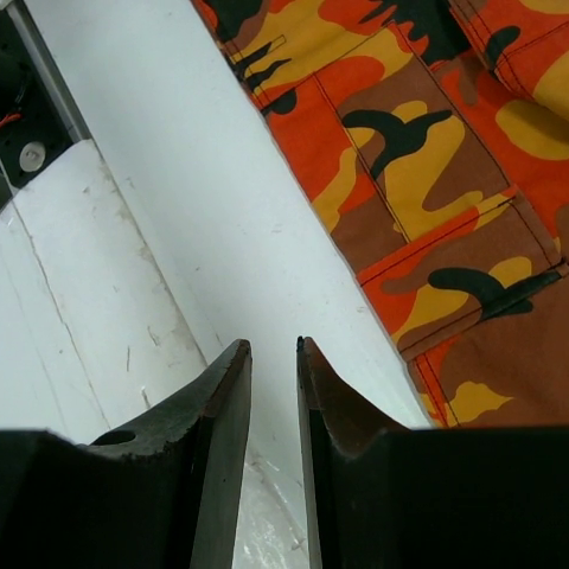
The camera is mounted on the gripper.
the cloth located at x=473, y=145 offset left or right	12.2 centimetres right
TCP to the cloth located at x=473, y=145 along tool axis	17.7 centimetres
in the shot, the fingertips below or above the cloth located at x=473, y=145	below
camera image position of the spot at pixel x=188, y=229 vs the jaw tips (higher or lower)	higher
